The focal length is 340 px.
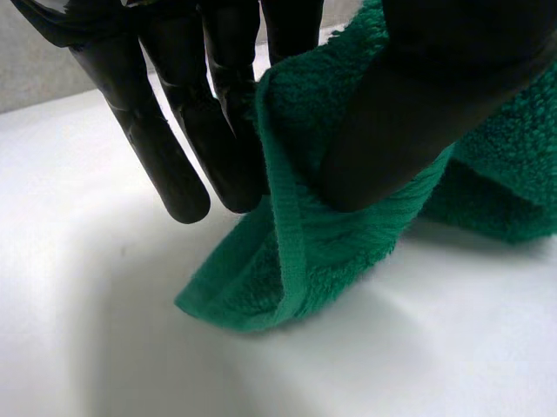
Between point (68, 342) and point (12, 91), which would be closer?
point (68, 342)

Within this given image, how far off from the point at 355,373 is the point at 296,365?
0.108 feet

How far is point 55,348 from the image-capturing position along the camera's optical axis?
8.02 inches

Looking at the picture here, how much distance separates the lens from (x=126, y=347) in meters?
0.204

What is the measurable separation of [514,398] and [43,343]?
10.50 inches

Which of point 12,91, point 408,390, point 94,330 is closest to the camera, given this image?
point 408,390

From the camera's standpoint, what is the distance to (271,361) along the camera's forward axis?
194 mm

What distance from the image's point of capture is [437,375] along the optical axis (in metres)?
0.184

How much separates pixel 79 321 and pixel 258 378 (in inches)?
4.77

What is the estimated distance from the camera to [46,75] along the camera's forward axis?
53.6 cm

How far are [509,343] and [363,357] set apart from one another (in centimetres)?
8.4

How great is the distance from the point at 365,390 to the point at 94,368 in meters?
0.153

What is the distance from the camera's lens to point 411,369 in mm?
188

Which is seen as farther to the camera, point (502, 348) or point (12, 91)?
point (12, 91)

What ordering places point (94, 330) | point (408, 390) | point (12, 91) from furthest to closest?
point (12, 91)
point (94, 330)
point (408, 390)

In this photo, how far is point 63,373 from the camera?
19.4cm

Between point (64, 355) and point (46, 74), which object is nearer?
point (64, 355)

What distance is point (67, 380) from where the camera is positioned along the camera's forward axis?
191mm

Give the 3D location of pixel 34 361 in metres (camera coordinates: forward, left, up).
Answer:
(0.198, 0.143, -0.088)

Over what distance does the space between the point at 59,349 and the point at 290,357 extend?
13.8 cm

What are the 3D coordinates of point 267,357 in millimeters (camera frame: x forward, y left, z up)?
(196, 7, -84)

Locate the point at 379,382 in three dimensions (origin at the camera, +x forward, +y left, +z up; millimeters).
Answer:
(184, -54, -93)

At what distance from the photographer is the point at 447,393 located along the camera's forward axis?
178 mm
